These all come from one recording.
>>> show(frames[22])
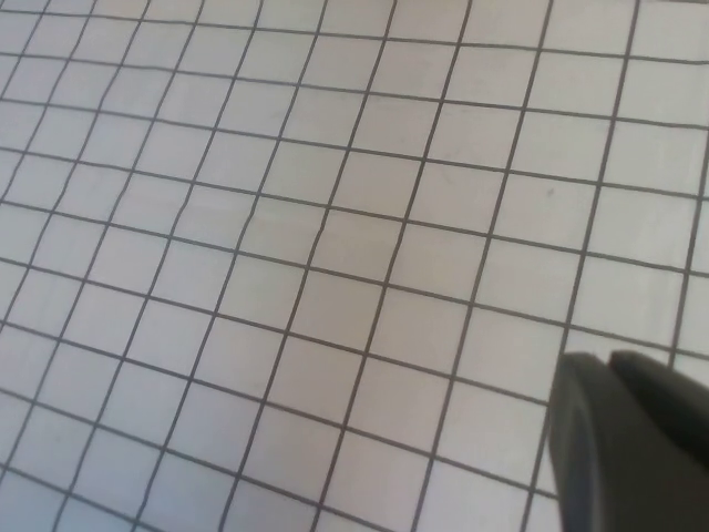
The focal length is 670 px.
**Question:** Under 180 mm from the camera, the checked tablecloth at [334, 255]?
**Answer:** No.

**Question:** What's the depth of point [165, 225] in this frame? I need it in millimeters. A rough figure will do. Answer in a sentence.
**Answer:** Point [165, 225] sits about 436 mm away.

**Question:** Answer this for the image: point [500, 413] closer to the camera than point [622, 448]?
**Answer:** No.

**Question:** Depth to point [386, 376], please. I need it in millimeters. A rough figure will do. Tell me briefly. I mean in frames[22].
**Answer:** Around 357 mm.

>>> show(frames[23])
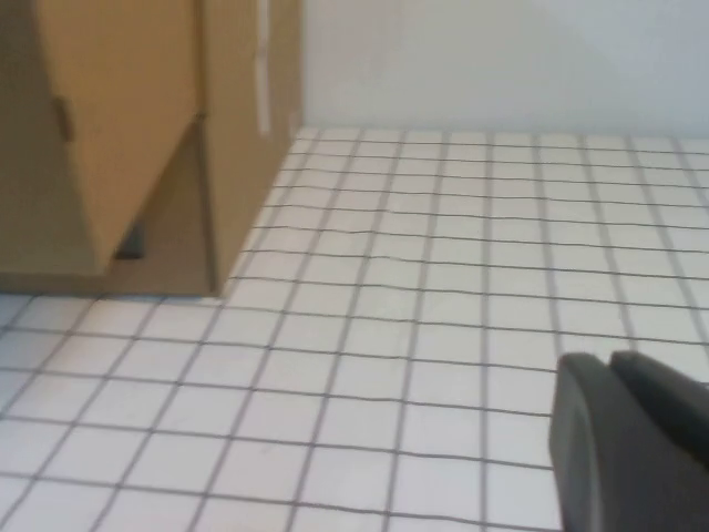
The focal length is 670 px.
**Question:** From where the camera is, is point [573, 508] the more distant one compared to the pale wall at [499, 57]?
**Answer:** No.

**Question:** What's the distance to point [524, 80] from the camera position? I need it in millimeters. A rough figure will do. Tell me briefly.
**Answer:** Maybe 708 mm.

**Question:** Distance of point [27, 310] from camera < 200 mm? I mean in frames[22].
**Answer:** No.

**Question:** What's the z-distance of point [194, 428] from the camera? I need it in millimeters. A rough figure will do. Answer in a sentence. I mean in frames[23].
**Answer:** I'd say 390 mm.

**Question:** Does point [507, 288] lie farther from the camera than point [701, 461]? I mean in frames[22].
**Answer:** Yes.

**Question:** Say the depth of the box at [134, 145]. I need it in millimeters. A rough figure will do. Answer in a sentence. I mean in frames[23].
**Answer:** It's 322 mm away.

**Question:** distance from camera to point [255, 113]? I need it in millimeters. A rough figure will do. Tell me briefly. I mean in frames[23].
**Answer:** 544 mm from the camera.

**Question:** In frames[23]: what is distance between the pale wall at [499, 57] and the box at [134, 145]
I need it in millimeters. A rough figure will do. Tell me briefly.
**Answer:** Best guess: 486 mm.

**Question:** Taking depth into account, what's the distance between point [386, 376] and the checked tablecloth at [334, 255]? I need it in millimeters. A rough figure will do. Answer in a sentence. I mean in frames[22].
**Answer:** I get 79 mm.

